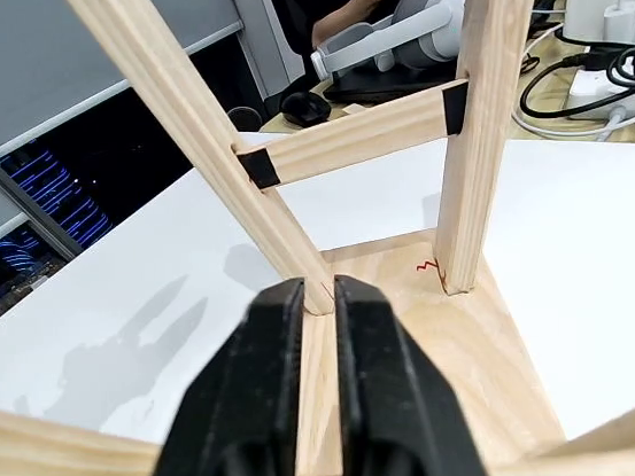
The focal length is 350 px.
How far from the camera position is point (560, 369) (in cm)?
17.7

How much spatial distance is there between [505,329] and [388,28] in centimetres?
47.9

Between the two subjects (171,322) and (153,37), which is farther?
(171,322)

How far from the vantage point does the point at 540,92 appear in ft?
1.25

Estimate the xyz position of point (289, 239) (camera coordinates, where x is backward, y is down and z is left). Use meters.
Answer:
(-0.194, 0.001, 0.015)

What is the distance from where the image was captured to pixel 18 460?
0.290ft

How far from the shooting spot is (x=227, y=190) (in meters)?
0.17

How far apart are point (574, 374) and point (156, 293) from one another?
0.33 metres

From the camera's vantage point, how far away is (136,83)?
0.471 ft

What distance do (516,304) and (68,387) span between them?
0.35 metres

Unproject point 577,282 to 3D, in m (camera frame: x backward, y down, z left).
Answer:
(-0.209, 0.027, -0.157)

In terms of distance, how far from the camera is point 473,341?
0.19 meters

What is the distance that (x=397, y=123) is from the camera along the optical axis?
0.16 metres

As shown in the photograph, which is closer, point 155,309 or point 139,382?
point 139,382

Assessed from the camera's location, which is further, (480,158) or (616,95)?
(616,95)

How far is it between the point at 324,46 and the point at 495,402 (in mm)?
608

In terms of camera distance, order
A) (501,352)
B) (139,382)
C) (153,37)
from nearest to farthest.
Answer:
(153,37) → (501,352) → (139,382)

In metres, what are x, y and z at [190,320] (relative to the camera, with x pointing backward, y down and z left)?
(-0.296, 0.071, 0.110)

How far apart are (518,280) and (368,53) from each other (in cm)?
45.9

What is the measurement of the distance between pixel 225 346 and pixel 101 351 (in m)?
0.30

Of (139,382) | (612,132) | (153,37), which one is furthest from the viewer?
(612,132)

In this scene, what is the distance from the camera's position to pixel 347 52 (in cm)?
58.0

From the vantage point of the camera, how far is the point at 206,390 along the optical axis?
6.3cm
